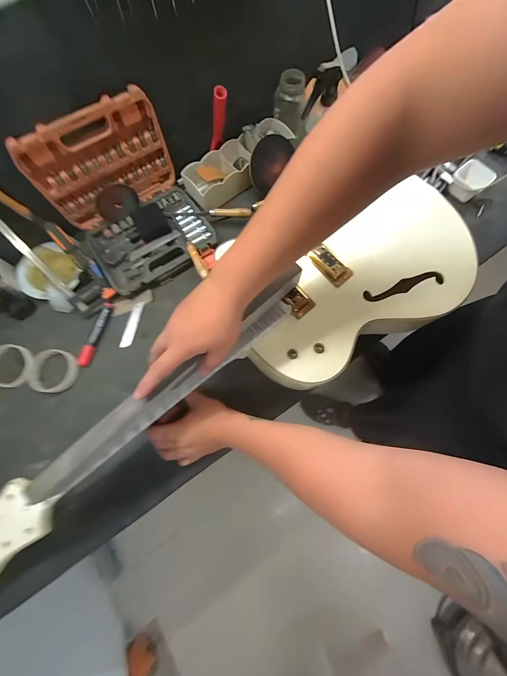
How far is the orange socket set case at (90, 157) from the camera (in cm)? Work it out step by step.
Edge pixels: (18, 169), (155, 110)
Real span ≈ 29.3 cm
Apparent span = sqrt((155 - 18)^2 + (169 - 110)^2) = 149 px
Focal length ≈ 260 px
Distance = focal length * real span / apparent span = 260 * 29.3 / 149 = 51.1 cm
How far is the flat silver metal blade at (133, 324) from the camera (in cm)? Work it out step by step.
Edge pixels: (140, 301), (124, 348)
Real span ≈ 10.5 cm
Apparent span = sqrt((140 - 124)^2 + (348 - 301)^2) = 50 px
Distance = focal length * real span / apparent span = 260 * 10.5 / 50 = 54.6 cm
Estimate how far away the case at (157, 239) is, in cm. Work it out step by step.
Edge pixels: (103, 275), (205, 218)
Real span ≈ 26.0 cm
Apparent span = sqrt((205 - 103)^2 + (275 - 218)^2) = 117 px
Distance = focal length * real span / apparent span = 260 * 26.0 / 117 = 57.8 cm
